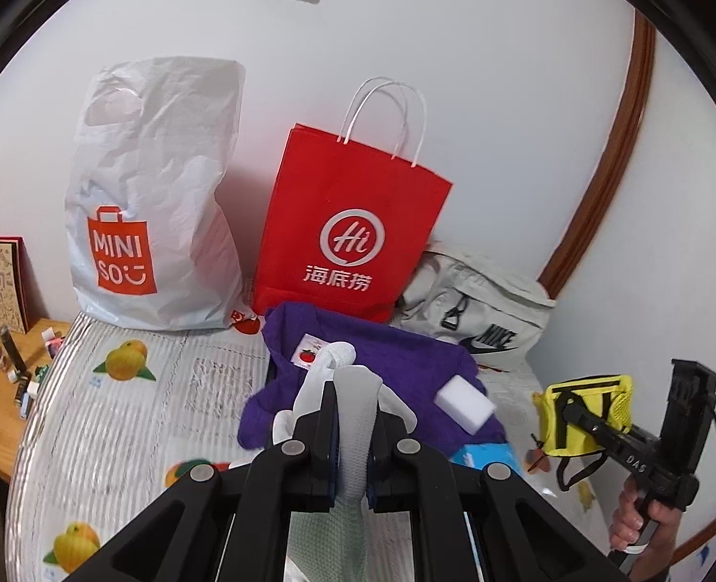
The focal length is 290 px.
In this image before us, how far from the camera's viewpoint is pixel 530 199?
1.839 feet

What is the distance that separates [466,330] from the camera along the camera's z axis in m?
0.475

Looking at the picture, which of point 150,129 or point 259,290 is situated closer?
point 150,129

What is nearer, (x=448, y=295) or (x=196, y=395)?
(x=196, y=395)

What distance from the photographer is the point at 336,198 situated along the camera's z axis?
34.6 centimetres

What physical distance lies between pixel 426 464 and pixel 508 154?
60.0 centimetres

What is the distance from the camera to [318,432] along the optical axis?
0.262ft

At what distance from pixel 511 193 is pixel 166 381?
2.254 ft

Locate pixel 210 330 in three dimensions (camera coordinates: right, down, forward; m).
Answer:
(-0.204, 0.051, 0.367)

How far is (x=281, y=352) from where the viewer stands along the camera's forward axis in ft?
1.178

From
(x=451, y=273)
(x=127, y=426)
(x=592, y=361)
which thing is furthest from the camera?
(x=592, y=361)

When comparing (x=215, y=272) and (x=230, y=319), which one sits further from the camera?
(x=230, y=319)

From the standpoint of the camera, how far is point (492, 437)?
348 mm

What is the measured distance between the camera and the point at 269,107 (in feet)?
1.153

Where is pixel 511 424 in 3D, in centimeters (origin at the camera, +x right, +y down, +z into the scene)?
(27.6, 22.9, 42.7)

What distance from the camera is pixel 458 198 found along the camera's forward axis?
0.523 metres

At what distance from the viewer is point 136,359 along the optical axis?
10.82 inches

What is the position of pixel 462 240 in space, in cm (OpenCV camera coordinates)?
(22.0, -10.8, 58.4)

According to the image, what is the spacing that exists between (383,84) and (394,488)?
0.483 metres

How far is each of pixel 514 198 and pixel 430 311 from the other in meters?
0.331

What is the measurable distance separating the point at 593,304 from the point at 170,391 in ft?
2.903

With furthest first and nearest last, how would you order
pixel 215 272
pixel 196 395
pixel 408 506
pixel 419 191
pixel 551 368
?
pixel 551 368 → pixel 419 191 → pixel 215 272 → pixel 196 395 → pixel 408 506

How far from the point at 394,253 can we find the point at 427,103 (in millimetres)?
266
